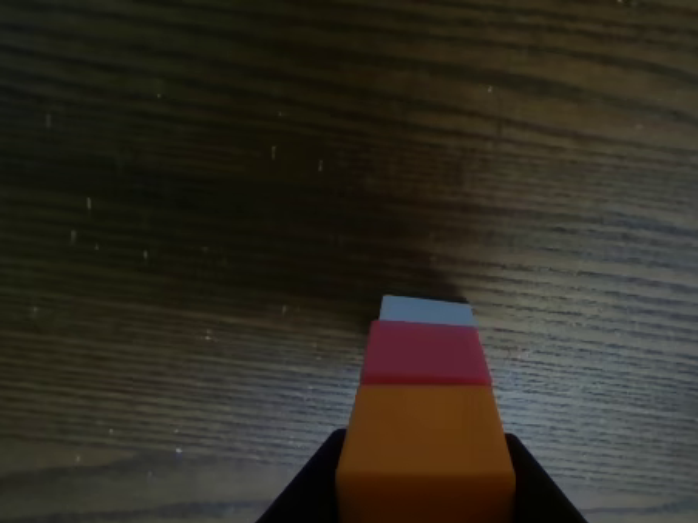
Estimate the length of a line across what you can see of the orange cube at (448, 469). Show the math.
Actual size: about 2.6 cm
Endpoints: (337, 469), (511, 469)
Apparent size = 511 - 337 = 174 px
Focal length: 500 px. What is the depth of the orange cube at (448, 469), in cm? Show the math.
Depth = focal length * actual size / apparent size = 500 * 2.6 / 174 = 7.5 cm
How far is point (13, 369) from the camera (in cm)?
15.2
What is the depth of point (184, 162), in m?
0.136
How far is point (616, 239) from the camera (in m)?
0.143
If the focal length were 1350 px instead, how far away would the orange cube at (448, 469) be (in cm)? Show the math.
Depth = focal length * actual size / apparent size = 1350 * 2.6 / 174 = 20.2 cm
